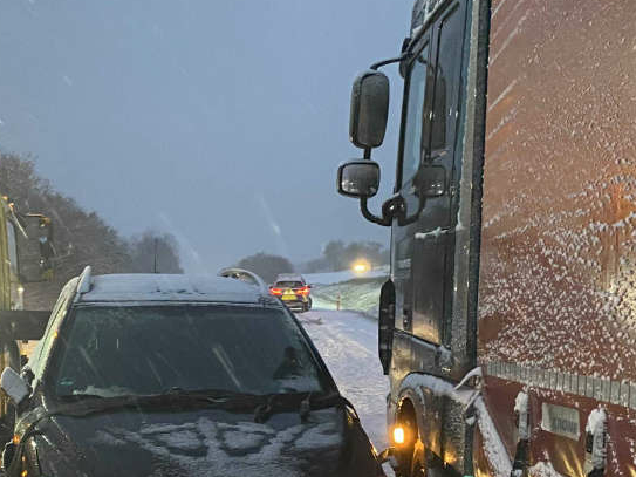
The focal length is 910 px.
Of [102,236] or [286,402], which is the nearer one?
[286,402]

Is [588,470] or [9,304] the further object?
[9,304]

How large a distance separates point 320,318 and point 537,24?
114 feet

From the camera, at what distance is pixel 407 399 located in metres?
5.22

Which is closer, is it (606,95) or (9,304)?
(606,95)

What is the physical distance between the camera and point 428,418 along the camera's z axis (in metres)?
4.58

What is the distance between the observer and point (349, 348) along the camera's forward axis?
2255 cm

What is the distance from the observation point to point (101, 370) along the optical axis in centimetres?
504

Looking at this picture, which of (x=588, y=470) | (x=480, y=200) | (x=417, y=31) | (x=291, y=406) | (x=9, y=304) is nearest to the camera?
(x=588, y=470)

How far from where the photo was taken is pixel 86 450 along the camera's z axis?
4062 millimetres

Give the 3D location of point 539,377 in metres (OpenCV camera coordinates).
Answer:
(0.67, 0.43, 2.86)

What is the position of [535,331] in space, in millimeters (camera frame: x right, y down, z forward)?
(670, 292, 2915)

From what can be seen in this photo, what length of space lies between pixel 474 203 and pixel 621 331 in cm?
167

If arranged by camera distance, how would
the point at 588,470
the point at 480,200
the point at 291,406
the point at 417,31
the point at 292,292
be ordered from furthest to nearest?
1. the point at 292,292
2. the point at 417,31
3. the point at 291,406
4. the point at 480,200
5. the point at 588,470

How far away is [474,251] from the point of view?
390 cm

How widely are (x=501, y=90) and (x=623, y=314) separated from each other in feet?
4.59

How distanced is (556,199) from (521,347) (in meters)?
0.53

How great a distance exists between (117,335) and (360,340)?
2057 centimetres

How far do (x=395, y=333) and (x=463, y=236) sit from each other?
77.3 inches

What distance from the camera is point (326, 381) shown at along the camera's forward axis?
5302mm

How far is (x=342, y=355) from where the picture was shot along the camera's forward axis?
2050 cm

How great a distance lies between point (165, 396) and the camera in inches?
189

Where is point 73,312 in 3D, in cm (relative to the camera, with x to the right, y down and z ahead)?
(-149, 45, 542)
